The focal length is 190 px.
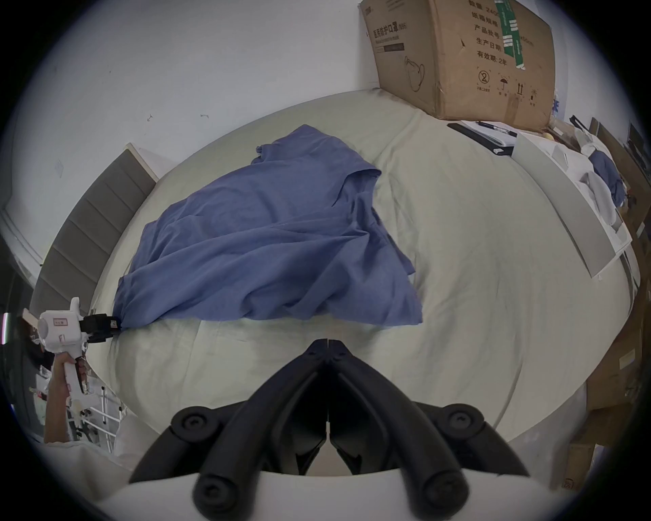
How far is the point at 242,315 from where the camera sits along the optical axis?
0.591 ft

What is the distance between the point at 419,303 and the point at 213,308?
20.4 centimetres

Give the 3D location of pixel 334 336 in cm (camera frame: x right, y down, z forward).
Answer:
(0.9, 6.7, 16.3)

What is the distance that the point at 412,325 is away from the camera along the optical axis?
5.83 inches

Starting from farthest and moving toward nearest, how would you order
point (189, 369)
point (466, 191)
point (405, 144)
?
1. point (405, 144)
2. point (466, 191)
3. point (189, 369)

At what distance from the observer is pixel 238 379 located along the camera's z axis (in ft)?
0.52

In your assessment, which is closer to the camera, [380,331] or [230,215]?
[380,331]

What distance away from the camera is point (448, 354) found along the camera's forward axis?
127 millimetres

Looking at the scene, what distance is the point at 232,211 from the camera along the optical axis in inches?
12.06

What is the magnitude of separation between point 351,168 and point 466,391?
0.29 metres

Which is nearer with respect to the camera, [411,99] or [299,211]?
[299,211]

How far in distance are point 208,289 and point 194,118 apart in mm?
1147

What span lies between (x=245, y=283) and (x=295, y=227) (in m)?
0.08

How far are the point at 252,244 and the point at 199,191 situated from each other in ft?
1.09

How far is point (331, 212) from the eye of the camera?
233mm

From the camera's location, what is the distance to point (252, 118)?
2.622ft

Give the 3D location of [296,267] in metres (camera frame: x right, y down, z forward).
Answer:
(-0.026, 0.006, 0.173)

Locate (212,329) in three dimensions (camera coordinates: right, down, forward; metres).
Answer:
(-0.134, 0.081, 0.195)

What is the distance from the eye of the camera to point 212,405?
0.475 feet

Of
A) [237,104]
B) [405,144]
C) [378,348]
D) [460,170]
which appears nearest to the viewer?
[378,348]

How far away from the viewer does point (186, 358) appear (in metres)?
0.18

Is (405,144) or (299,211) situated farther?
(405,144)

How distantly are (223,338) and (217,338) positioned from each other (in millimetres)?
10
